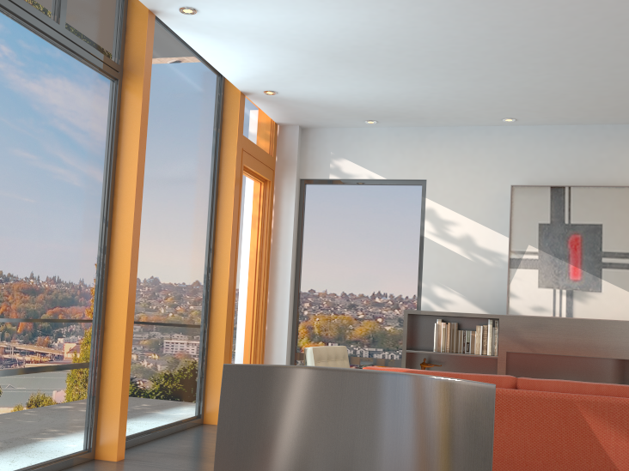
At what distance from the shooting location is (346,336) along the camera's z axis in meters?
8.29

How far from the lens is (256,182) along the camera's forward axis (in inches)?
320

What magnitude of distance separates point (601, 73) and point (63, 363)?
4.72 m

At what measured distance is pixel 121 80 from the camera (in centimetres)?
536

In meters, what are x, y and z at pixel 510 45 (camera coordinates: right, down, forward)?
(1.46, -1.42, 5.76)

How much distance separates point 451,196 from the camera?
8.12 m

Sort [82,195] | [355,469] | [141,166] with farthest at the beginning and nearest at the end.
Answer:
[141,166] → [82,195] → [355,469]

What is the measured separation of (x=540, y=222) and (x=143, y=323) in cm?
410

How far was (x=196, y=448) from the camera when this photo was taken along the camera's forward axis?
5727 millimetres

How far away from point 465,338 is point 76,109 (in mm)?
4303

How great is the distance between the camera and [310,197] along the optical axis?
857 centimetres

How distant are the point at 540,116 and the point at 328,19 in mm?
3092

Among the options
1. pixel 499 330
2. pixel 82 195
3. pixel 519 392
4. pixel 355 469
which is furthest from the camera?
pixel 499 330

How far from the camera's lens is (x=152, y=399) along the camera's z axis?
601 centimetres

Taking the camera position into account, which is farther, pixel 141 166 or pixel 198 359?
pixel 198 359

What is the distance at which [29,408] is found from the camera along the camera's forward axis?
4.42 meters

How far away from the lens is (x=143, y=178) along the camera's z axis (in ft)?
17.6

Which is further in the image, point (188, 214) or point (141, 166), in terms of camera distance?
point (188, 214)

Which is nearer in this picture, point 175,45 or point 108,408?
point 108,408

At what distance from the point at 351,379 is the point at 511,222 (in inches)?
261

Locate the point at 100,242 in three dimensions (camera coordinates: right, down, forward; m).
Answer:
(-1.47, 0.05, 5.17)

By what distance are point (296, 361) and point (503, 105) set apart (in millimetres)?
3456

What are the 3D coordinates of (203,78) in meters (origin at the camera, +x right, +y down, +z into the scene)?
(-1.00, -1.41, 6.88)
